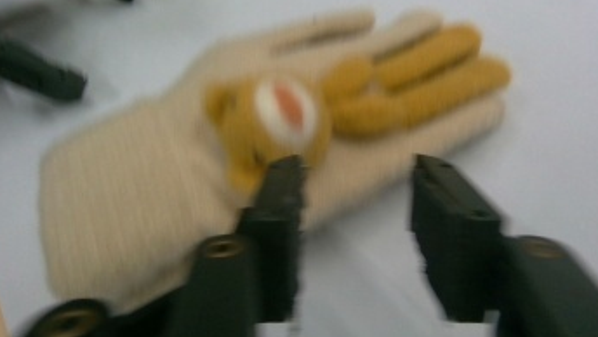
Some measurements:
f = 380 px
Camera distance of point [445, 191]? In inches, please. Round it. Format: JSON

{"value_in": 3}

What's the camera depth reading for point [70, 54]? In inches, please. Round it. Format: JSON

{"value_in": 10}

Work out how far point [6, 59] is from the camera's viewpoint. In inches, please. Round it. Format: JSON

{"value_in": 8}

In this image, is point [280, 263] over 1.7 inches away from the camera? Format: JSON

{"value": true}

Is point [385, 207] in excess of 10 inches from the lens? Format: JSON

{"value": false}

